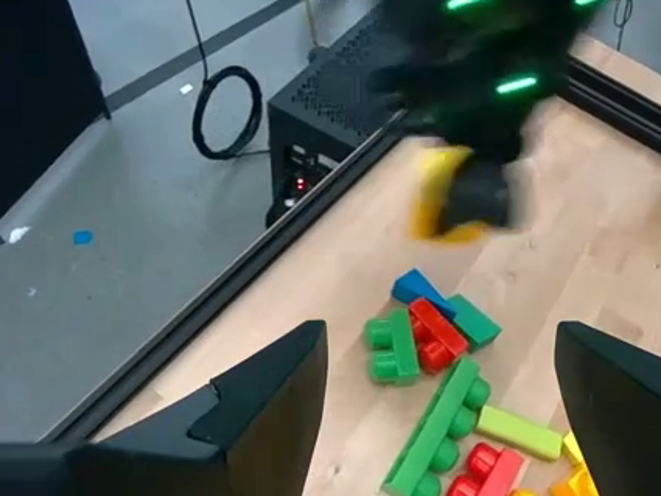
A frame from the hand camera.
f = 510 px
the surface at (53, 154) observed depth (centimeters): 156.0
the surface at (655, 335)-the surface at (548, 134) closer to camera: surface at (655, 335)
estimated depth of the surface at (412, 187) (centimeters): 57.1
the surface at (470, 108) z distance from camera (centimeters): 28.6
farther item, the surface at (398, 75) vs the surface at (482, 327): surface at (482, 327)
